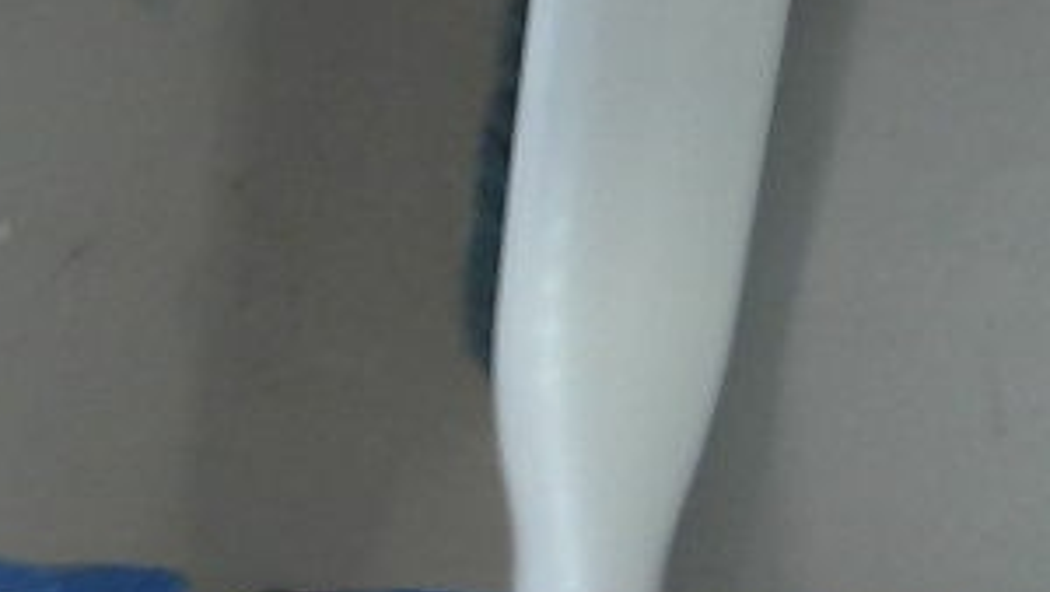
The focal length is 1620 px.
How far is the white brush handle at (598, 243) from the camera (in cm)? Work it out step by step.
Actual span: about 3.8 cm
Edge pixels: (506, 230), (742, 265)
Apparent span = sqrt((742 - 506)^2 + (265 - 230)^2) = 239 px
Distance = focal length * actual span / apparent span = 1620 * 3.8 / 239 = 25.8 cm
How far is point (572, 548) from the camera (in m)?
0.264
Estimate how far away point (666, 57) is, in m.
0.248
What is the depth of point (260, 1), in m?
0.287
